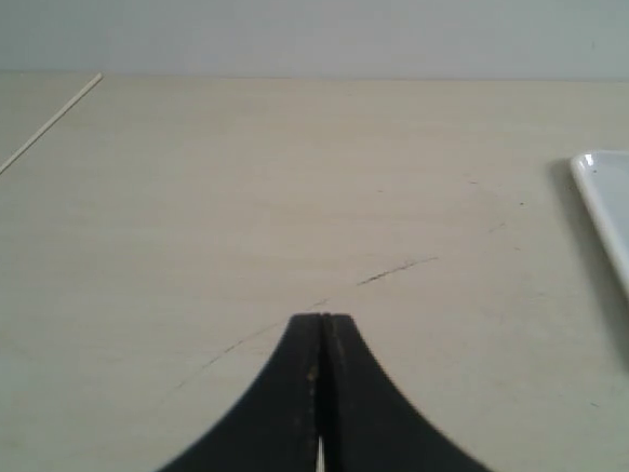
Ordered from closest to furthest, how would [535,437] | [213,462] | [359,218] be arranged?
[213,462], [535,437], [359,218]

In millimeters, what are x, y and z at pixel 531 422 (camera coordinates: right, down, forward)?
(116, 100, 292)

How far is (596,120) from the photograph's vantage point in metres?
0.556

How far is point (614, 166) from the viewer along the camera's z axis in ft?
1.570

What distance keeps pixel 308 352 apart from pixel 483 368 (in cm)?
25.1

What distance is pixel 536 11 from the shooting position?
59.1 cm

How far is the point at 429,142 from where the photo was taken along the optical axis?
1.754 ft

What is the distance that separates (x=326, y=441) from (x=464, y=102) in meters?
0.564

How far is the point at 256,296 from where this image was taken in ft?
1.227

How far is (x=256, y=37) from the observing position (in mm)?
645

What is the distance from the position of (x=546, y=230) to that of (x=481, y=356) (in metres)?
0.144

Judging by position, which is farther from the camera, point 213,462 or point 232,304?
point 232,304

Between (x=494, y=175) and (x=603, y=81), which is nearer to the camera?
(x=494, y=175)

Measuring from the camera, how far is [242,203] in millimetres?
461

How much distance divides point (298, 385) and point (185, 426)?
0.237 meters

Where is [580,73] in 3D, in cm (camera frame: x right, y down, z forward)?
(31.8, -19.4, 62.9)

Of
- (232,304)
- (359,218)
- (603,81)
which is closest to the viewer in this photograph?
(232,304)

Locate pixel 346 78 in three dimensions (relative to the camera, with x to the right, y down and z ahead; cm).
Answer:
(4.0, -20.0, 66.7)

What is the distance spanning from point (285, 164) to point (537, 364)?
287mm

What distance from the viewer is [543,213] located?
0.435m

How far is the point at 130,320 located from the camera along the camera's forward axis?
36.1 centimetres

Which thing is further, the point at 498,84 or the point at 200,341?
the point at 498,84

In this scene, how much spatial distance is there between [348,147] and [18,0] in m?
0.458
